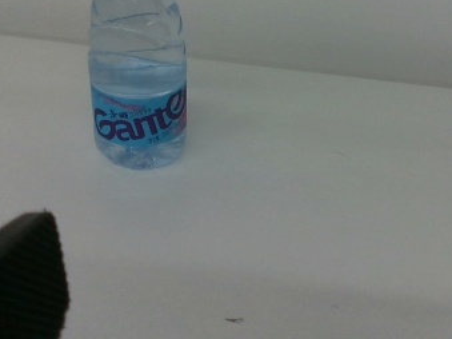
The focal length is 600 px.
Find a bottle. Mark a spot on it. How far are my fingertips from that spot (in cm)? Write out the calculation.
Where the fingertips would meet: pixel (305, 264), depth: about 11.9 cm
Bottle: pixel (136, 56), depth: about 38.4 cm
Forward = object depth - fingertip depth = 38.4 - 11.9 = 26.5 cm
Right of the fingertips: about -9.1 cm
Down from the fingertips: about -6.1 cm
Total distance = sqrt(forward^2 + right^2 + down^2) = sqrt(26.5^2 + (-9.1)^2 + (-6.1)^2) = 28.7 cm
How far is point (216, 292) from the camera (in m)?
0.341
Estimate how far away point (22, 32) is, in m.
0.665
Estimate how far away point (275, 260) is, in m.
0.368
